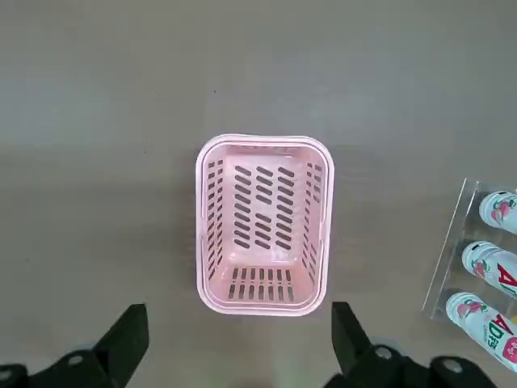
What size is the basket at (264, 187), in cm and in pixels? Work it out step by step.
Real size ≈ 26.8 cm
Edges: (261, 315), (265, 137)
Apparent size = √((265 − 261)² + (315 − 137)²) = 178 px
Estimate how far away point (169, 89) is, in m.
0.579
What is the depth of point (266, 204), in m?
0.610
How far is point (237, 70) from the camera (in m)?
0.571
